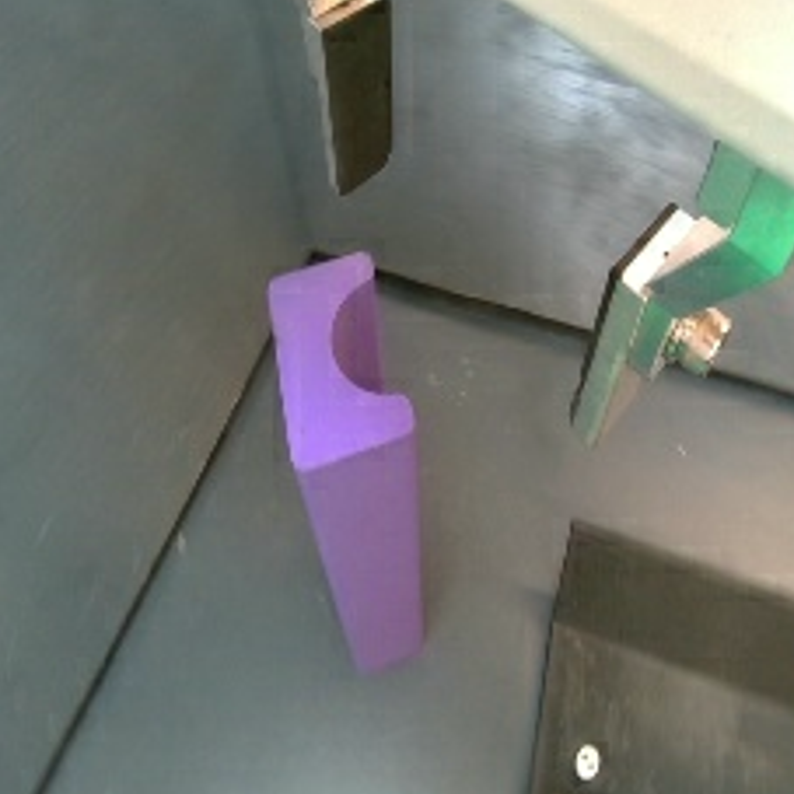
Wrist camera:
Work out how long the purple block is. Tell me briefly.
=> The estimate for the length of the purple block is 15.2cm.
the purple block how wide
Tell me briefly.
=> A gripper closing on the purple block needs an opening of about 3.3cm.
Estimate how far from the lens the purple block is. Tell me briefly.
=> Looking through the camera, the purple block is about 15.3cm away.
